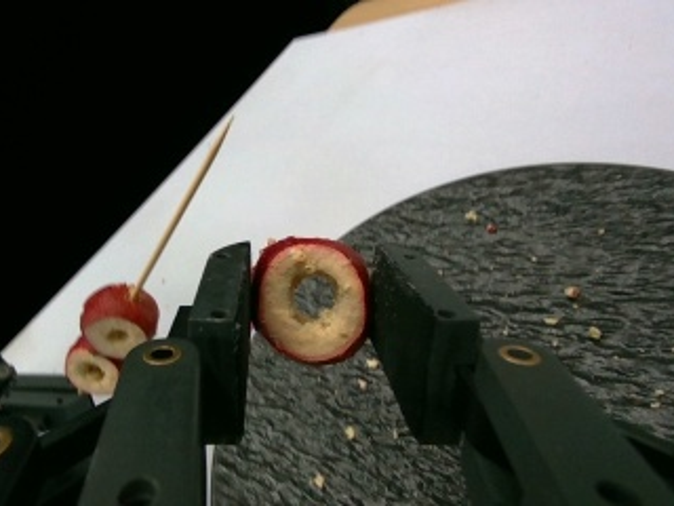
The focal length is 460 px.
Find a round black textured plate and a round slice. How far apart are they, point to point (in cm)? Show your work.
Round black textured plate: pixel (607, 228), depth ≈ 16.1 cm
Round slice: pixel (308, 270), depth ≈ 8.6 cm
Offset in the image plane ≈ 11.3 cm
Depth offset = 16.1 - 8.6 = 7.5 cm
Distance = √(offset in the image plane² + depth offset²) = √(11.3² + 7.5²) = 13.6 cm
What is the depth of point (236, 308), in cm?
7.6
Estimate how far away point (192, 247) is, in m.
0.371
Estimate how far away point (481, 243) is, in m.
0.191
